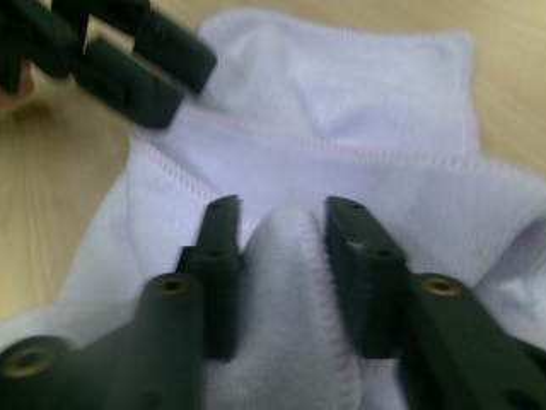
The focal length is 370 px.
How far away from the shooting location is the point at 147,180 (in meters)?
0.159

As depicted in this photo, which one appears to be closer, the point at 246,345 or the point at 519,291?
the point at 246,345

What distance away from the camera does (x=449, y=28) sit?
0.209 meters

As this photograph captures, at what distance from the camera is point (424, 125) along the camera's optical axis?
167mm

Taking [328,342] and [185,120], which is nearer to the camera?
[328,342]

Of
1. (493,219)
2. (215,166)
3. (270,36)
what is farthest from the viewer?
(270,36)

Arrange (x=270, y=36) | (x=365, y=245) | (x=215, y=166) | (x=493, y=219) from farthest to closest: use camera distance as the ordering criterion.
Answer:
(x=270, y=36), (x=215, y=166), (x=493, y=219), (x=365, y=245)

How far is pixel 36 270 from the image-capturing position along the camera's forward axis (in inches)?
6.54

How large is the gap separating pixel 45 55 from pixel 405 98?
0.153 meters

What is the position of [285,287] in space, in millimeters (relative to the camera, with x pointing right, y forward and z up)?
(3, 89, -20)

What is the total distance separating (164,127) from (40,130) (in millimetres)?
120

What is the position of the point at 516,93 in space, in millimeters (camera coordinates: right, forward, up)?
(114, 180, 52)

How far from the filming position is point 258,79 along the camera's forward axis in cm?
18.9

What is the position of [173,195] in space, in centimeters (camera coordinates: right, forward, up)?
(-4.3, 15.5, 0.4)

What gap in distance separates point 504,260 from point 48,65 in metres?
0.170

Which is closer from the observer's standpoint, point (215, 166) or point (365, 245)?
point (365, 245)

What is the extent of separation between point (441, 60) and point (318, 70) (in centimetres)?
6.2

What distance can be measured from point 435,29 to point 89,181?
206 mm

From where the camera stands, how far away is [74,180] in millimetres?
191

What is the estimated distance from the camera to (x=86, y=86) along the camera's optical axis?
0.136 metres

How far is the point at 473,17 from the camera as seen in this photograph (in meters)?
0.210

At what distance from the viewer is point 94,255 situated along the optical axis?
6.28 inches

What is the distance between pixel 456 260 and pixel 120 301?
0.120 meters
